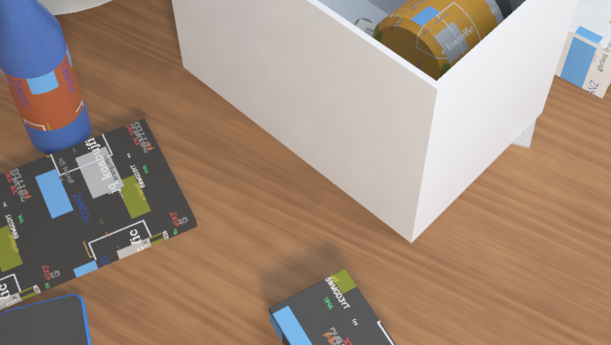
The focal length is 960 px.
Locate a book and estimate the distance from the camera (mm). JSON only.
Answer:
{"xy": [73, 212], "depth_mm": 861}

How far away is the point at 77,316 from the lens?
81.0cm

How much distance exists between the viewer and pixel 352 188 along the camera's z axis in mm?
870

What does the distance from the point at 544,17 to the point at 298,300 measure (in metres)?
0.305

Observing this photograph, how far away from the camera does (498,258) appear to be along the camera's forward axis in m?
0.848

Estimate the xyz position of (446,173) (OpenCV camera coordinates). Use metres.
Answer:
(0.120, 0.001, 0.811)

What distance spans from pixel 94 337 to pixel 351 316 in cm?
21.8

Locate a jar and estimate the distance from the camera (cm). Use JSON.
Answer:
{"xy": [444, 20], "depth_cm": 79.1}

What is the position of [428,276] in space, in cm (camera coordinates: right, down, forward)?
(10.8, 9.2, 83.9)

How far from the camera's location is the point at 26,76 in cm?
81.4

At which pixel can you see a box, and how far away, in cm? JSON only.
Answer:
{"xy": [334, 332], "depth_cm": 78.0}

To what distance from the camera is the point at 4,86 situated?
0.960 m

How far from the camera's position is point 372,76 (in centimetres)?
72.3

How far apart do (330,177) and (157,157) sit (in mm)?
163

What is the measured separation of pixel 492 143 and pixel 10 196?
0.440 meters

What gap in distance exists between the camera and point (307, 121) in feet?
2.782

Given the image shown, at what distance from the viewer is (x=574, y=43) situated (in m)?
0.913

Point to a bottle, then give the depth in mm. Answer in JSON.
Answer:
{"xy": [33, 57], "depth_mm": 798}
